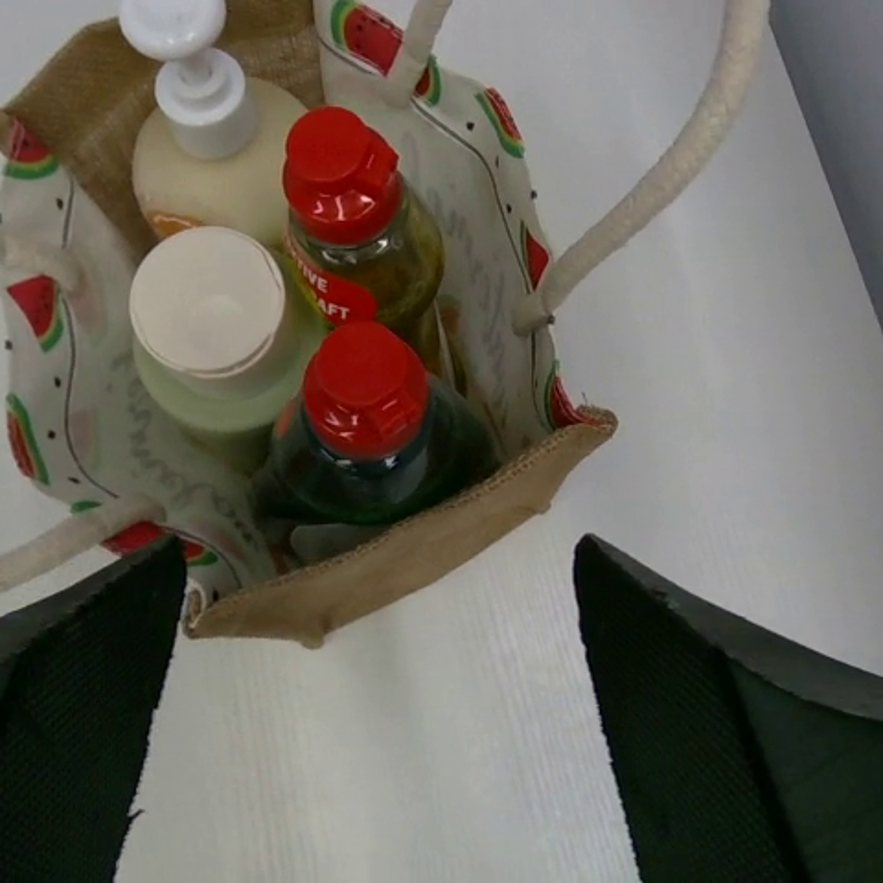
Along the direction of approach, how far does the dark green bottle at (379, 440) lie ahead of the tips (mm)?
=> It's 30 mm.
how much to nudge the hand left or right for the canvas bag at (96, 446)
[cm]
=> It comes to 10.4 cm to the left.
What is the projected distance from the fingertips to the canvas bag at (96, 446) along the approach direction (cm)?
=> Approximately 8.9 cm.
